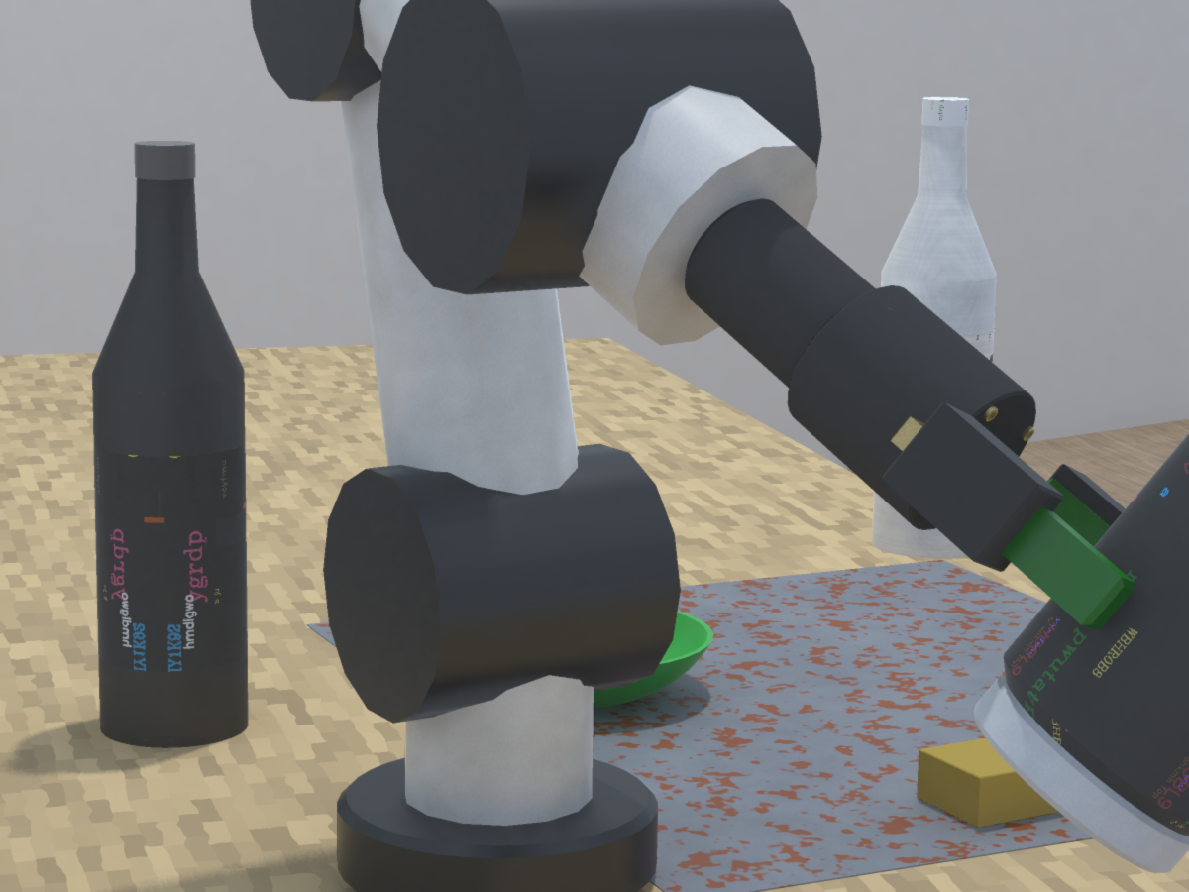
pixel (486, 836) depth estimate: 1.11 m
distance camera to the bottle at (169, 486): 1.31 m
pixel (72, 35) / the bottle at (169, 486) distance: 3.26 m
pixel (152, 726) to pixel (486, 836) dist: 0.29 m
pixel (72, 35) or pixel (253, 607) farther away: Pixel (72, 35)
nearer to lens (pixel (451, 625) / pixel (1145, 604)): Pixel (1145, 604)
range pixel (88, 631) to pixel (1145, 604): 0.91 m
